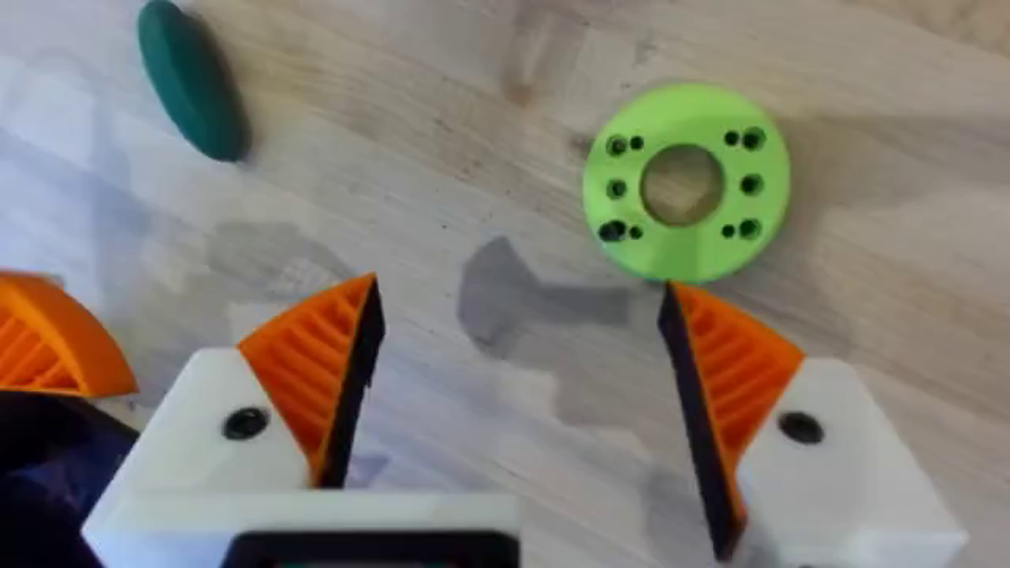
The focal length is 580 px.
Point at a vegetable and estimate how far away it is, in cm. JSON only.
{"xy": [190, 79], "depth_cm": 30.6}
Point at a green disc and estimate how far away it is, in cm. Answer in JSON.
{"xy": [684, 183], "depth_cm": 27.7}
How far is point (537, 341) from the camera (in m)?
0.307
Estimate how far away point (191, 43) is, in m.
0.311
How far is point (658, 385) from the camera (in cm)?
29.6
